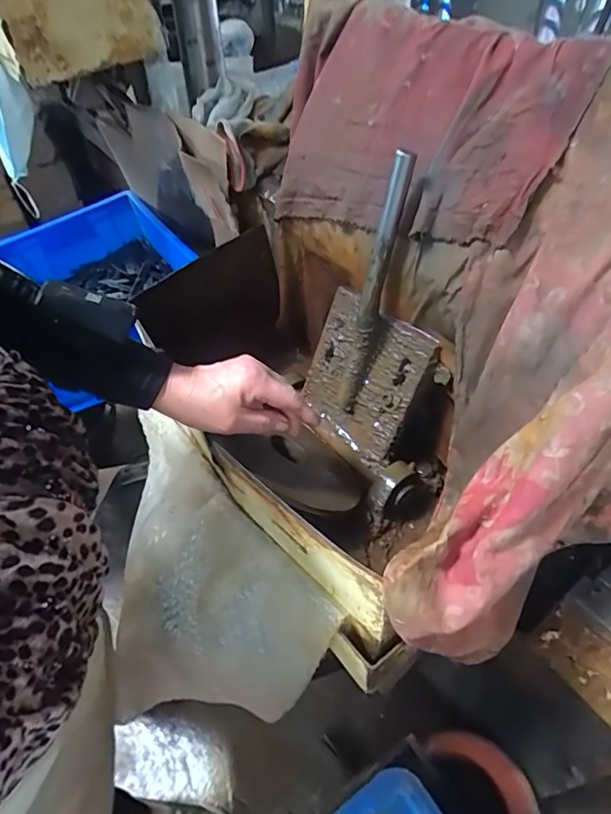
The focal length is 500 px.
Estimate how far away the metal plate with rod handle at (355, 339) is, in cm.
55.8
